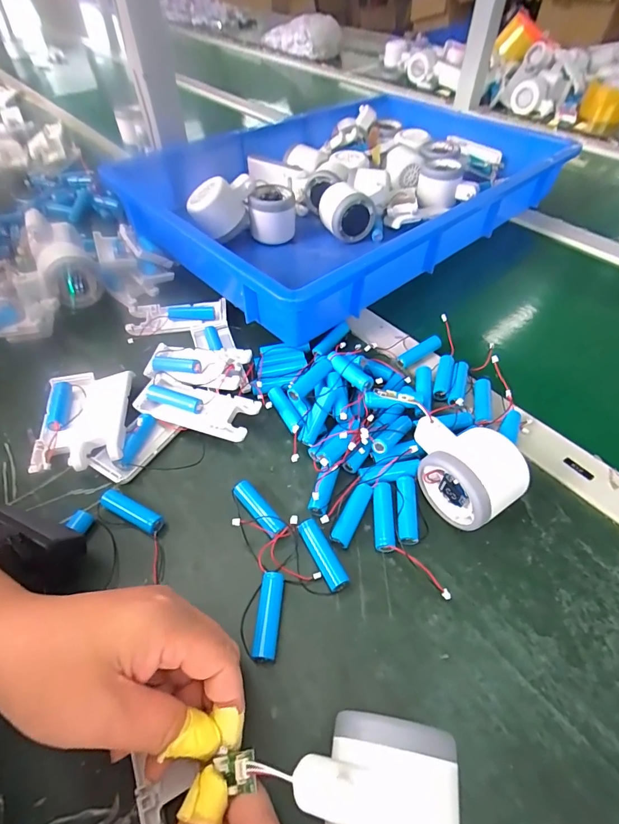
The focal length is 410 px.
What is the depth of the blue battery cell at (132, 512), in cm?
30.9
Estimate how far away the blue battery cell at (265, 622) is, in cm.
26.3
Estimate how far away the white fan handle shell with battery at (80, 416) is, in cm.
35.8
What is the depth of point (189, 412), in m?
0.344
